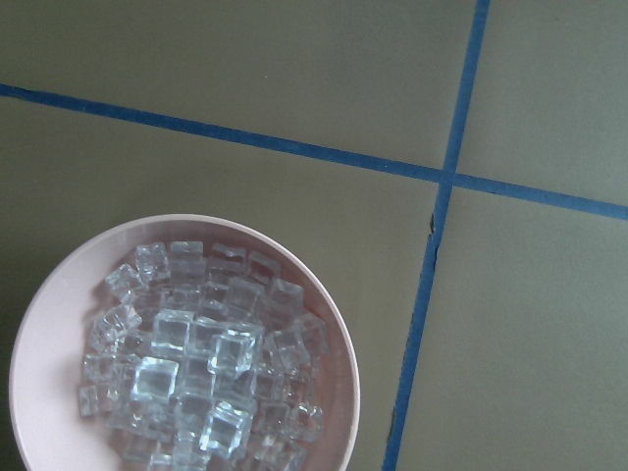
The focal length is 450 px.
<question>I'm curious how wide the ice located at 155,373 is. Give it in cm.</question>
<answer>Something like 2.7 cm.</answer>
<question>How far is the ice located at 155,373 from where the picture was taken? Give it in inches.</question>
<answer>About 11.8 in from the camera.</answer>
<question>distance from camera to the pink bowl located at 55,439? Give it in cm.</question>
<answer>I'd estimate 28.7 cm.</answer>
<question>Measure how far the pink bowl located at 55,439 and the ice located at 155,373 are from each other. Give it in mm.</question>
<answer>It comes to 72 mm.</answer>
